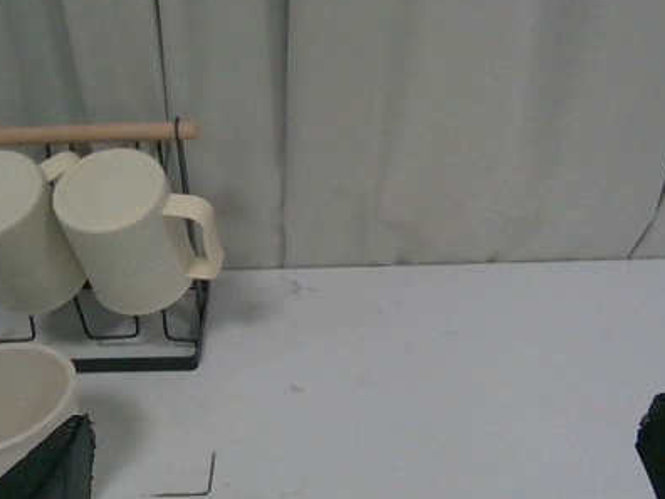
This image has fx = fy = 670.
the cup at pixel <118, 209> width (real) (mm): 89
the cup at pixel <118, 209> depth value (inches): 16.6
